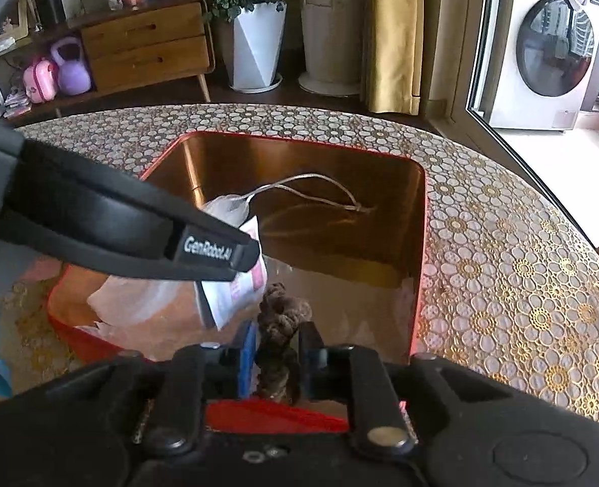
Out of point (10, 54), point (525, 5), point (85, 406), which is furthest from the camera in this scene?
point (10, 54)

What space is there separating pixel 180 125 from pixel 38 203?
1.256 feet

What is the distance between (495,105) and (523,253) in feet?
4.400

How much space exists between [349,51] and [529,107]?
32.05 inches

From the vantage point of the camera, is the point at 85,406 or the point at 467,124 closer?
the point at 85,406

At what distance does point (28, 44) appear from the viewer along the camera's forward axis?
3.768 feet

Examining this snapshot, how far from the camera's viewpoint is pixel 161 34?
48.40 inches

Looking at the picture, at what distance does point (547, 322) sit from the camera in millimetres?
219

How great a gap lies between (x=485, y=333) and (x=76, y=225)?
234 millimetres

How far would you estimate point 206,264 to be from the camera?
93 mm

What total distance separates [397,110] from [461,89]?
0.272 meters

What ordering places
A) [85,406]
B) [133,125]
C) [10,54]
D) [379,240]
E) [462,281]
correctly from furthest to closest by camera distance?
[10,54], [133,125], [379,240], [462,281], [85,406]

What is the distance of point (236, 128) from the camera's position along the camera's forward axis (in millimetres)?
395

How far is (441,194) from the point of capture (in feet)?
1.022

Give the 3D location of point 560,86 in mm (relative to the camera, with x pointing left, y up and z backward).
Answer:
(-1166, 685, -1259)

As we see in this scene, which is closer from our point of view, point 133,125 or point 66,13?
point 133,125

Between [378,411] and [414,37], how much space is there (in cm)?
138.4

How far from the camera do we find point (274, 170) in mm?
279

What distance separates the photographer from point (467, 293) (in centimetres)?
24.1

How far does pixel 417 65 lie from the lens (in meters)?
1.231

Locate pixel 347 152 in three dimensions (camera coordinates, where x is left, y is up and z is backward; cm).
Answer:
(-3.3, 6.3, -25.2)

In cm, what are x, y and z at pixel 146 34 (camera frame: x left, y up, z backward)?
(58.6, 81.8, -121.5)

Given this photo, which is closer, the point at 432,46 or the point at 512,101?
the point at 432,46
